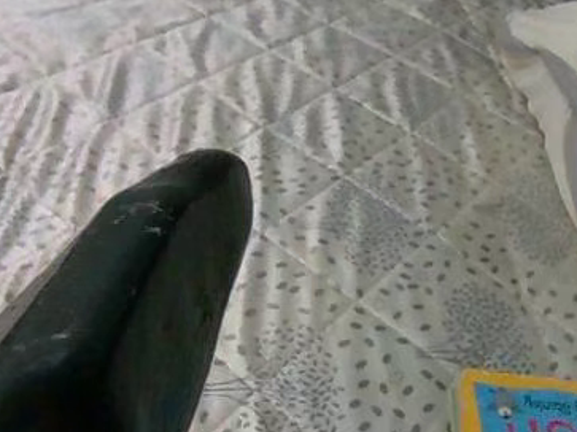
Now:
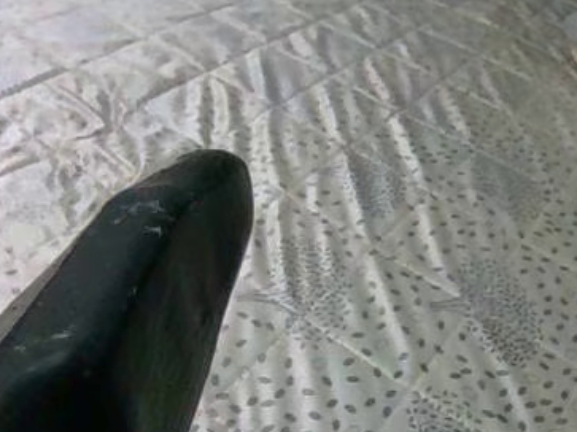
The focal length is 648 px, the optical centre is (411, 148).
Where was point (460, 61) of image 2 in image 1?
[365, 63]
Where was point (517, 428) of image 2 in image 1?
out of view
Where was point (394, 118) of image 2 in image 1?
[255, 134]
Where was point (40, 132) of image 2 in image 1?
out of view
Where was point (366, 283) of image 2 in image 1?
hidden
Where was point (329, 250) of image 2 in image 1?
hidden
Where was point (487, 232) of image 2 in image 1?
[317, 286]
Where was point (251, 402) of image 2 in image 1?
out of view
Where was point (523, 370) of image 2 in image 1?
out of view
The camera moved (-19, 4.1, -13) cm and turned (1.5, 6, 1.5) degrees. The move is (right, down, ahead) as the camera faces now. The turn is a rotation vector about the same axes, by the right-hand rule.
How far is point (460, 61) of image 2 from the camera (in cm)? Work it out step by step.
In image 1: (365, 63)
Lens distortion: small
Corrected for the turn = (365, 63) rotated by (-1.5, -6, -1.5) degrees = (294, 81)
Disparity in x = 294 - 460 = -166 px
Pixels from centre = 294 - 411 = -117 px
Depth = (focal length * move right - pixels from centre * move ahead) / disparity = (648 * (-19) - (-117) * (-13)) / (-166) = (-12312 - 1521) / (-166) = -13833 / (-166) = 83.3 cm
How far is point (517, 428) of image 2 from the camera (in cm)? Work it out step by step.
In image 1: out of view, so can't triangulate
Depth by eye: about 46.0 cm
